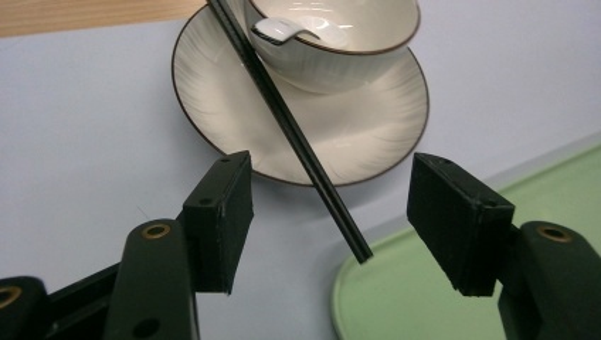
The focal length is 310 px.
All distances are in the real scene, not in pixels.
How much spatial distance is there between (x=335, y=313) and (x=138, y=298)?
0.143 meters

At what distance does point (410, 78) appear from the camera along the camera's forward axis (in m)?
0.239

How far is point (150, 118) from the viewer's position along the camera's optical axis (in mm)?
215

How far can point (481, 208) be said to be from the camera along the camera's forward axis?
0.234 feet

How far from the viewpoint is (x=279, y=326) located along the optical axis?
0.172m

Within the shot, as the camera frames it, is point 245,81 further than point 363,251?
Yes

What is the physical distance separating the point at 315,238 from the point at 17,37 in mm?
262

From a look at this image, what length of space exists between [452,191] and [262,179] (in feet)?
0.468

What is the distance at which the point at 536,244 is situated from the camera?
65 mm

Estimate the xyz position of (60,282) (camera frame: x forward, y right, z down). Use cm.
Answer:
(16.1, -12.7, 5.9)

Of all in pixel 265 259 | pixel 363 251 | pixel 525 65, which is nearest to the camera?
pixel 363 251

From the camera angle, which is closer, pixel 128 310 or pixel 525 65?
pixel 128 310

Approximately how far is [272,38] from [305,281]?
0.135 meters

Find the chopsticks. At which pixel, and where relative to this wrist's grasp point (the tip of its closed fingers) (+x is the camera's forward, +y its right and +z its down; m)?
(287, 123), offset (0.075, -0.018, -0.030)

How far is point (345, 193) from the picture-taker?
0.215m

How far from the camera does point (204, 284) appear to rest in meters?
0.077

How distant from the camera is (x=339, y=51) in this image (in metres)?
0.168

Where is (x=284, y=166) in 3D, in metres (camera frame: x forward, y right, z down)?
(0.203, -0.011, -0.003)
